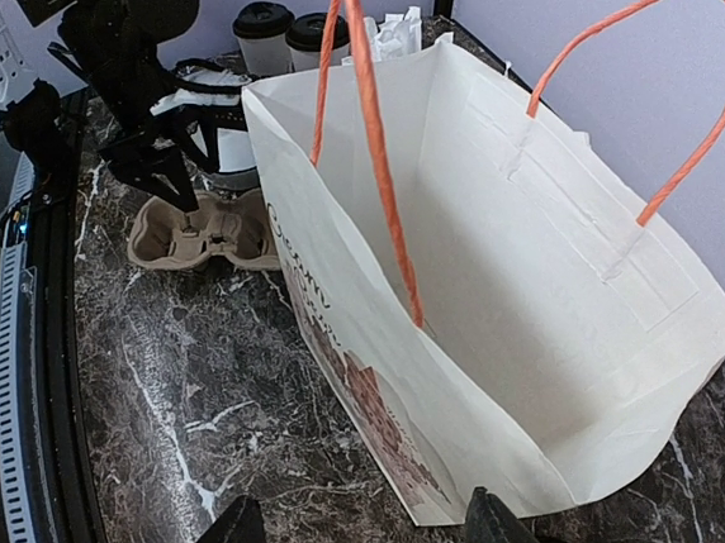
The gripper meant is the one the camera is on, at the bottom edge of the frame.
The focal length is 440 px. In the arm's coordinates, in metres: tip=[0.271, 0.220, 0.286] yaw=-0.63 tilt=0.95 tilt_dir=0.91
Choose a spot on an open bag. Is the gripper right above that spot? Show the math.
Open bag: pixel (503, 271)
Spot straight below the gripper: (352, 517)
Offset right in the image ~ 0.089 m
Offset up in the image ~ 0.139 m
Image right, in the arm's axes = (cos(yaw), sin(yaw)) = (cos(-0.63), sin(-0.63)) = (0.808, -0.589)
Image up, in the arm's axes = (-sin(yaw), cos(yaw)) = (0.589, 0.808)
Move = offset right * image right + offset up * image up = 0.089 * (0.808, -0.589) + 0.139 * (0.589, 0.808) = (0.154, 0.060) m
New position = tip + move = (0.271, 0.220) + (0.154, 0.060) = (0.425, 0.280) m
Distance to move = sqrt(0.154**2 + 0.060**2) = 0.165 m
Lined up (within 0.02 m)? 0.165 >= 0.02, so no
